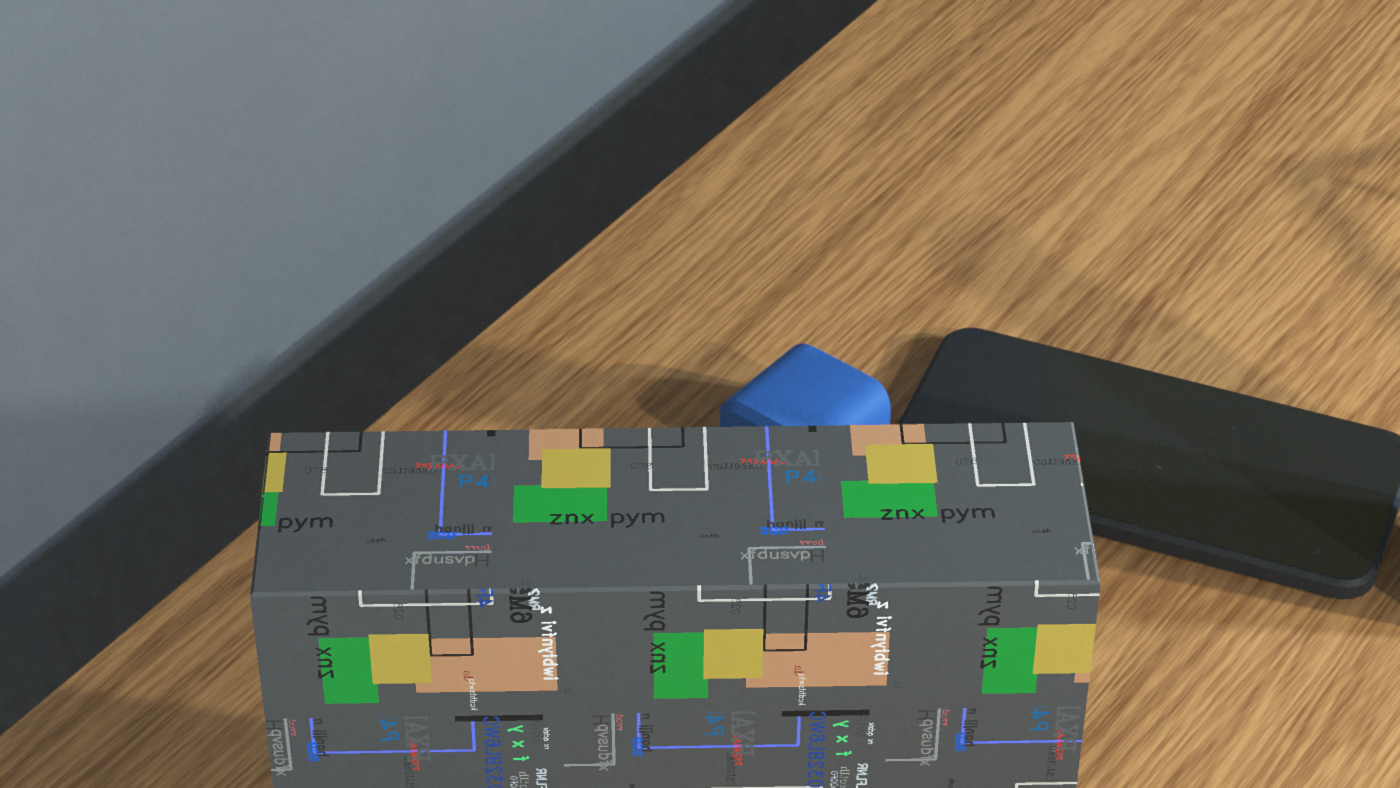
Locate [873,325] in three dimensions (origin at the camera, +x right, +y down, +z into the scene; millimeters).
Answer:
(58, -23, 1080)

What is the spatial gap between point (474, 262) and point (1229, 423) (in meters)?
0.306

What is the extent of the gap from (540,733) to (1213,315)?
14.81 inches

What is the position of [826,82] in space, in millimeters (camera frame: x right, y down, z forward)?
(46, -114, 1184)

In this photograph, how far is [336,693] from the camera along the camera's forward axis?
0.781m

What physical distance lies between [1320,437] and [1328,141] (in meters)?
0.170

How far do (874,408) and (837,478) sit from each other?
227mm

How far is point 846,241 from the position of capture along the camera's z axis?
1113 mm

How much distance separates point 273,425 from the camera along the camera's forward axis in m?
1.126

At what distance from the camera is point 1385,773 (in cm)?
92.9

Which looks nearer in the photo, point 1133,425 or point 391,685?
point 391,685

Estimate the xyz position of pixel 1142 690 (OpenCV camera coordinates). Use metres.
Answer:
(0.130, 0.087, 0.954)

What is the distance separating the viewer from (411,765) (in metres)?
0.799

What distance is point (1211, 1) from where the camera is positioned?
4.016 feet

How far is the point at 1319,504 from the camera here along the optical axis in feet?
3.289

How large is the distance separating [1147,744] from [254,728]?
0.259 metres

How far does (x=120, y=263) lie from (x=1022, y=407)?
0.289 metres

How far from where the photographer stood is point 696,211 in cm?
112.6

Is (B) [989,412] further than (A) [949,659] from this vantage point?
Yes

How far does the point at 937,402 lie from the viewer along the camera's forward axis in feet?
3.405

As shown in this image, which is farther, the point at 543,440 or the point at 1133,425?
the point at 1133,425
